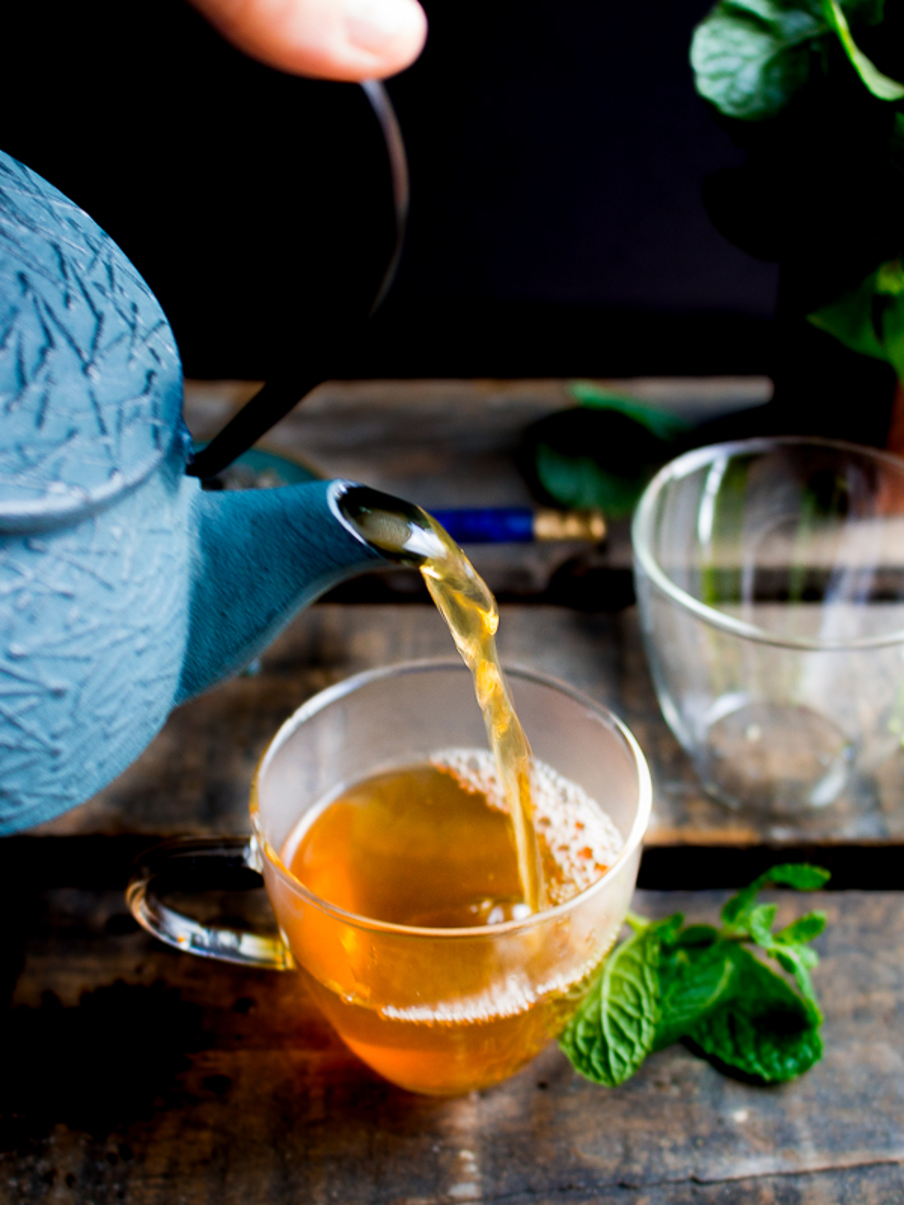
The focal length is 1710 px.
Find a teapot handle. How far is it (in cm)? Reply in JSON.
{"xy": [303, 384], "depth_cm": 36.1}
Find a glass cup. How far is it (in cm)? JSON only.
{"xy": [390, 964], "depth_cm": 34.7}
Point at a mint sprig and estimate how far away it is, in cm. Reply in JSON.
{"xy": [707, 993], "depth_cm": 39.4}
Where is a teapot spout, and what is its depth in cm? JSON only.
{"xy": [262, 570], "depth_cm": 34.1}
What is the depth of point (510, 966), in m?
0.347
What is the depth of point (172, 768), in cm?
46.0
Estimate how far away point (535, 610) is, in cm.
51.4
